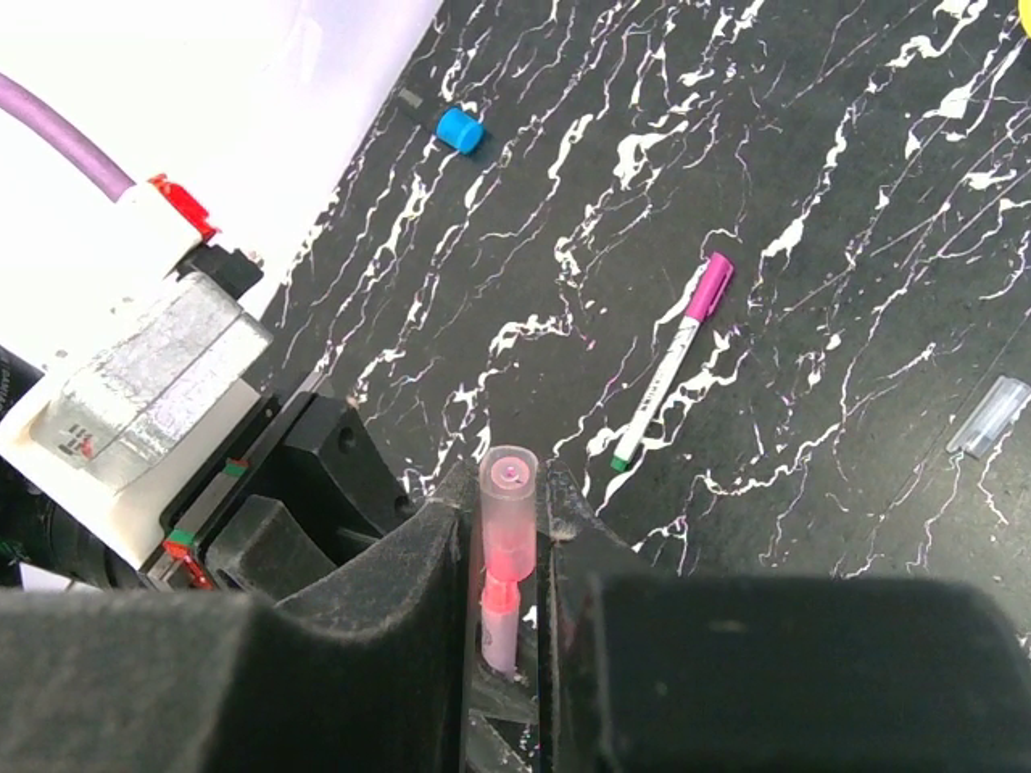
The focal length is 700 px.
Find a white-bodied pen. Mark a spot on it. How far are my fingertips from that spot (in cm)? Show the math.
Where the fingertips would meet: at (508, 476), depth ≈ 14.9 cm
White-bodied pen: at (717, 272), depth ≈ 41.0 cm
Ahead = object depth − fingertip depth = 41.0 − 14.9 = 26.1 cm
Right of the fingertips ≈ 10.9 cm
Down from the fingertips ≈ -8.9 cm
Distance = √(ahead² + right² + down²) = √(26.1² + 10.9² + (-8.9)²) = 29.7 cm
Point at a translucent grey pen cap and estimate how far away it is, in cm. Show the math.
Pixel: (993, 417)
Edges: (965, 451), (1020, 381)
Apparent span = √((1020 − 965)² + (451 − 381)²) = 89 px
Real span ≈ 4.0 cm
Depth = focal length × real span / apparent span = 700 × 4.0 / 89 = 31.5 cm
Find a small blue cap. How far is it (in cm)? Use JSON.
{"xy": [456, 129], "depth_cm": 53.1}
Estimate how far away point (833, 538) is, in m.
0.357
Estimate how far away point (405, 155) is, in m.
0.579
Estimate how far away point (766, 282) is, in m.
0.404
